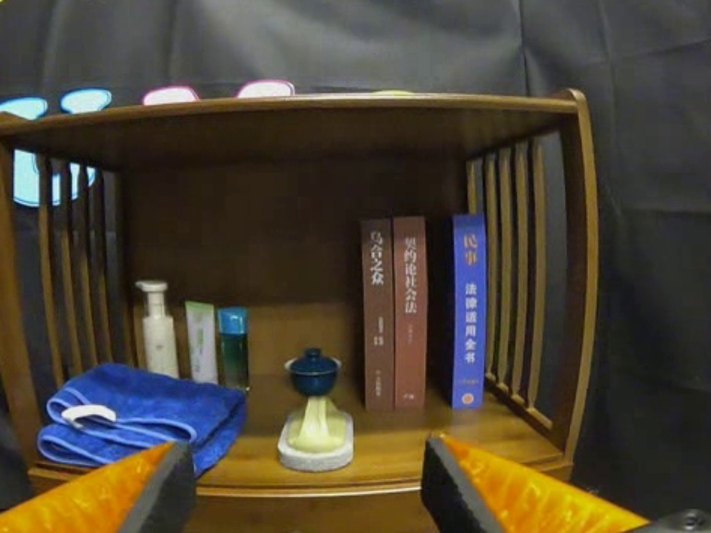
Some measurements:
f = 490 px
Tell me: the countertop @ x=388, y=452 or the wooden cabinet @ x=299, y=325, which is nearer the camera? the countertop
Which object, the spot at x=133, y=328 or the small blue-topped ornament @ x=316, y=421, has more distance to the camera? the spot at x=133, y=328
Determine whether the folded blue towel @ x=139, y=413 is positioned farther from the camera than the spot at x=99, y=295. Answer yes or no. no
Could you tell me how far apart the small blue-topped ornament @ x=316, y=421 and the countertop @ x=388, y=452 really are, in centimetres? 9.1 centimetres
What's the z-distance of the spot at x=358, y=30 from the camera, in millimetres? 1071 millimetres
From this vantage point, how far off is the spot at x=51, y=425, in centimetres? 39.2 centimetres
